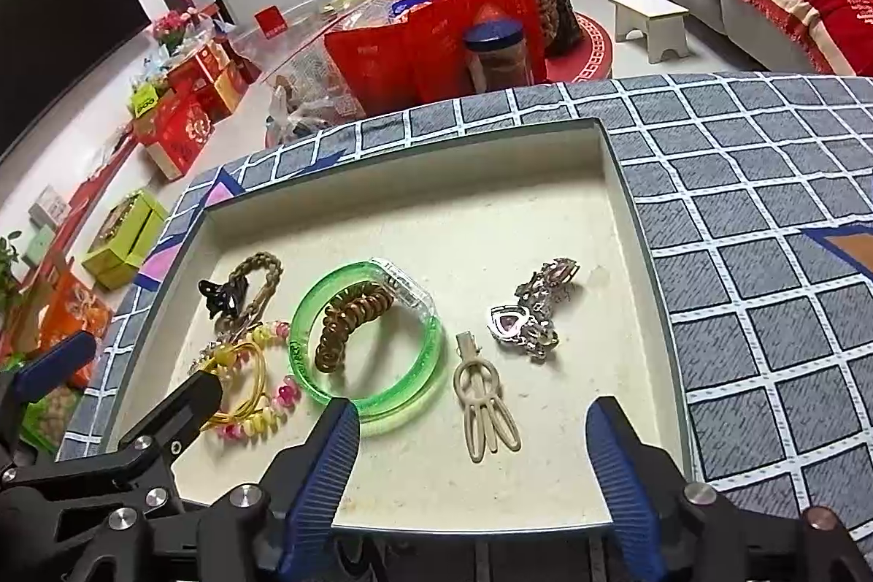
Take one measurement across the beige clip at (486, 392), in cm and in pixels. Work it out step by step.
Physical size ~ 2.0 cm
Opposite edges: (458, 402), (502, 388)
Size in the image = sqrt((502 - 458)**2 + (402 - 388)**2) = 46 px
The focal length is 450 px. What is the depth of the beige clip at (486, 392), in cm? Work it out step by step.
Depth = focal length * physical size / size in the image = 450 * 2.0 / 46 = 19.6 cm
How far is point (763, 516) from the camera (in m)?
0.068
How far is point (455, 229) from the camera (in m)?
0.255
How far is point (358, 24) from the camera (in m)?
0.607
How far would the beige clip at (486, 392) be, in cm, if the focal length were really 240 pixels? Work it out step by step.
Depth = focal length * physical size / size in the image = 240 * 2.0 / 46 = 10.4 cm
